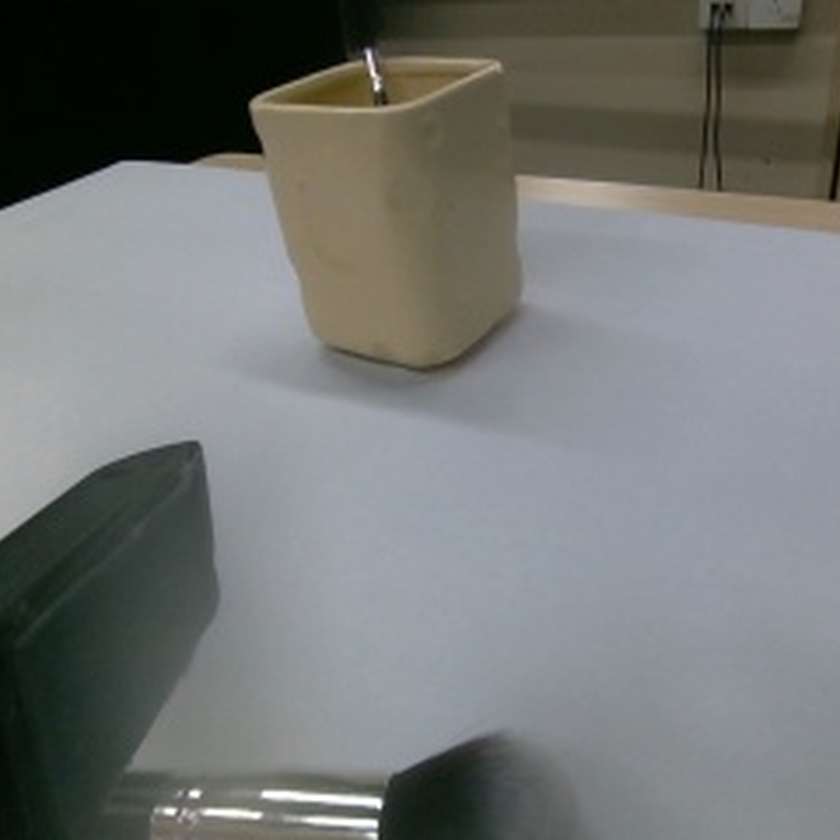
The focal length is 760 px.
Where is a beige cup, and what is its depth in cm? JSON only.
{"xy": [390, 176], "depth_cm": 26.8}
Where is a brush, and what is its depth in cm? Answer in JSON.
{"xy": [481, 792], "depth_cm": 14.5}
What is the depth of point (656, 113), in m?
1.480
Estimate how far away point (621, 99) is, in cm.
149.6
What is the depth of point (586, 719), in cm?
18.3
